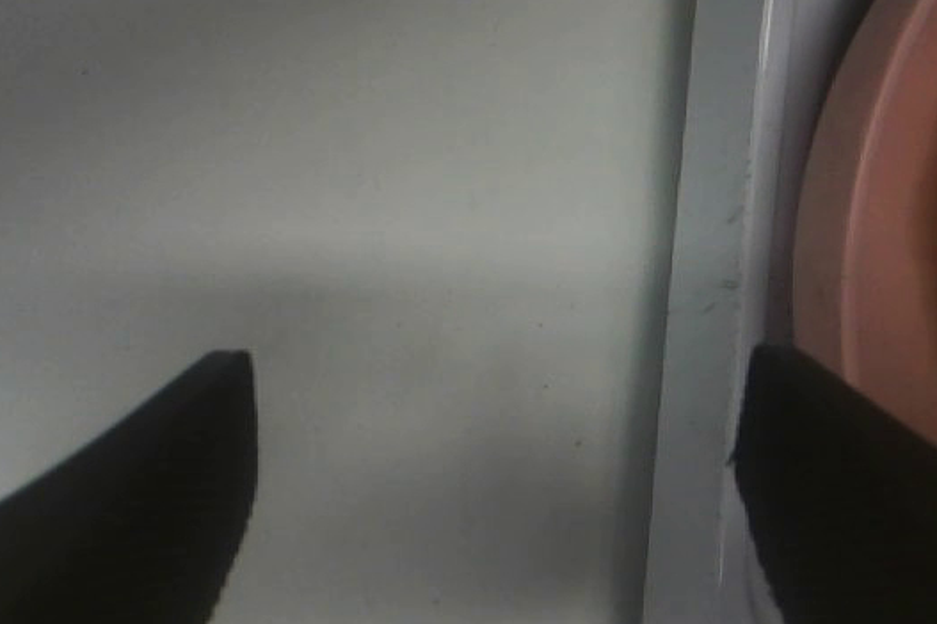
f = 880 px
Suppose the photo fades out column by column, beginning on the right. Is the pink plate near [873, 253] gone before the middle of the picture?
=> yes
Moving sideways, through which edge could the pink plate near [873, 253] leave the frame after the shorter trip: right or left?
=> right
